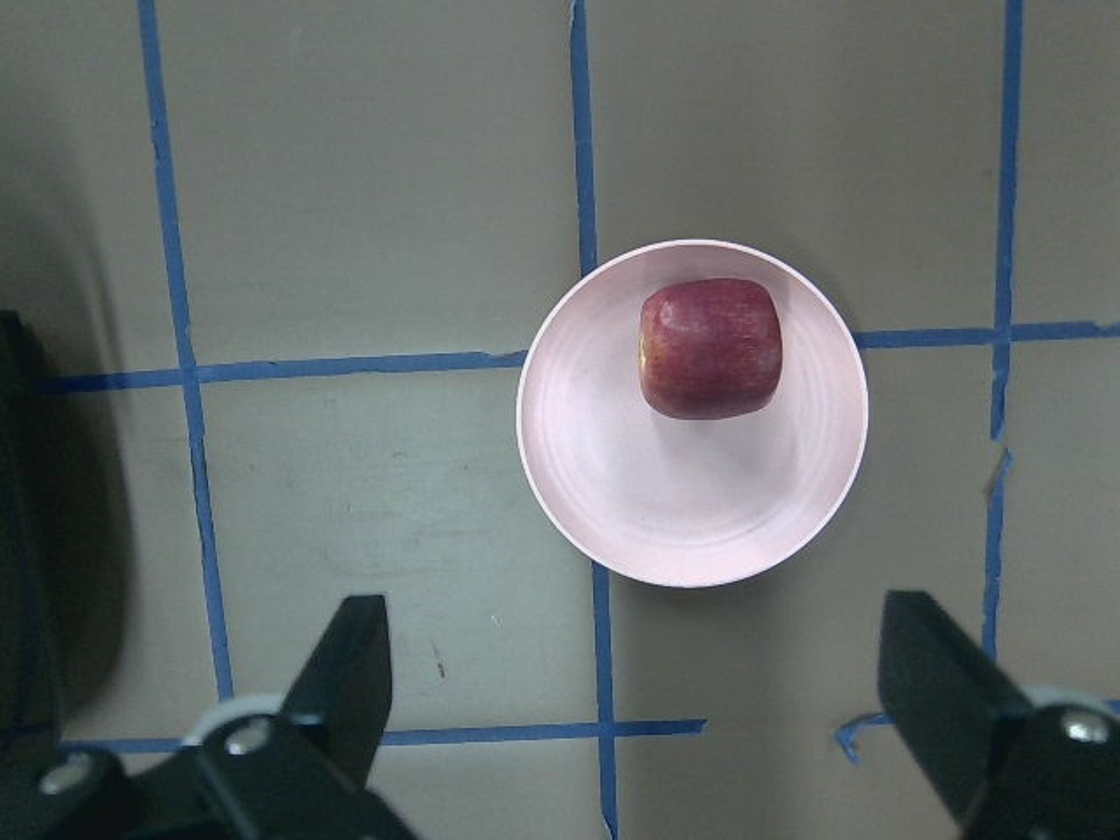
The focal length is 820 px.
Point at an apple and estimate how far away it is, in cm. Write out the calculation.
Pixel: (709, 342)
Endpoints: (639, 349), (781, 349)
Size in pixels = 781 - 639 = 142 px
Real size: about 6.9 cm
Distance from the camera = focal length * real size / size in pixels = 820 * 6.9 / 142 = 39.8 cm
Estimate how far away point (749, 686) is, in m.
0.510
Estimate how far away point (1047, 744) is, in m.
0.098
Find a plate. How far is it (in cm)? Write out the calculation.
Pixel: (674, 503)
Endpoints: (517, 413), (867, 413)
Size in pixels = 867 - 517 = 350 px
Real size: about 19.6 cm
Distance from the camera = focal length * real size / size in pixels = 820 * 19.6 / 350 = 45.9 cm
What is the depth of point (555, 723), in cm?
51.5
